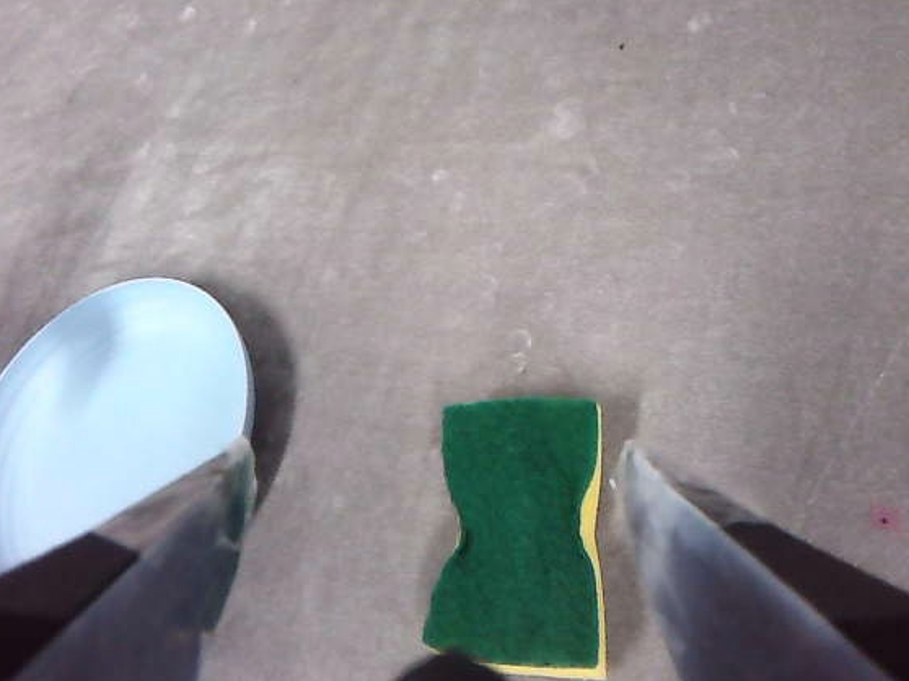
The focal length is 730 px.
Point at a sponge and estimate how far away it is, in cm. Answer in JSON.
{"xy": [523, 530], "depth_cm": 28.2}
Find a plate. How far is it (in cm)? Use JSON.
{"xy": [103, 424], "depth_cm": 43.1}
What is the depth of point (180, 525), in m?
0.099
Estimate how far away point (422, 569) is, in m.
0.326
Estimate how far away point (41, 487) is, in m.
0.428
